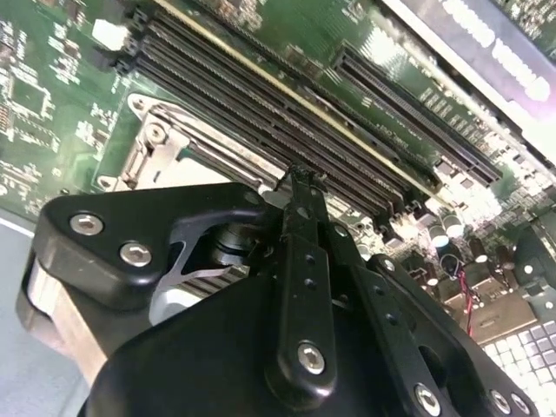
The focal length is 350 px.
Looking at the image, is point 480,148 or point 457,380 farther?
point 480,148

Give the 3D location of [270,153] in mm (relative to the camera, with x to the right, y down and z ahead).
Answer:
(-3, -25, 161)

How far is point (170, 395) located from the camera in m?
0.053

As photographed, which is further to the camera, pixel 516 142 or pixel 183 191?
pixel 183 191

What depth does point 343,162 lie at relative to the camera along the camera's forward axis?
0.525 feet

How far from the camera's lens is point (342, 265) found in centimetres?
10.2

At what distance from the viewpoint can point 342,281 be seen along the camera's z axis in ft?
0.328

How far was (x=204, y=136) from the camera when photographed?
6.22 inches

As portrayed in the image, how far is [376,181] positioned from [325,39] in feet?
0.229

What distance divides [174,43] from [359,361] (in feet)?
0.416

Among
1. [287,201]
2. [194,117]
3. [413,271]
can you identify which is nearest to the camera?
[287,201]

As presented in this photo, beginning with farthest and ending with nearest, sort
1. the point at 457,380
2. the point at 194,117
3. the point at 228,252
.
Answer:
the point at 194,117 > the point at 228,252 > the point at 457,380

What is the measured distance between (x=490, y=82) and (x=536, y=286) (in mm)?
147

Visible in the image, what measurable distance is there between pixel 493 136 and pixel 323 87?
2.98 inches

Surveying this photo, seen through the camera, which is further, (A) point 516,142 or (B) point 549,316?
(B) point 549,316

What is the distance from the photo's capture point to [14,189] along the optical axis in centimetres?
19.7

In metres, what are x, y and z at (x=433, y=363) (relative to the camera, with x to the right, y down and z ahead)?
(0.042, 0.042, 0.091)

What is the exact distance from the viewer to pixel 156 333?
6.1 centimetres

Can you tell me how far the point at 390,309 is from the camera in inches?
3.34

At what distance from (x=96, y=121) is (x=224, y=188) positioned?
3.71 inches

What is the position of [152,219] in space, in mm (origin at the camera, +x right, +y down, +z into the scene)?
(-29, 3, 81)

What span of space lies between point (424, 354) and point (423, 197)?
8.5cm

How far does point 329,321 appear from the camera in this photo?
0.073m
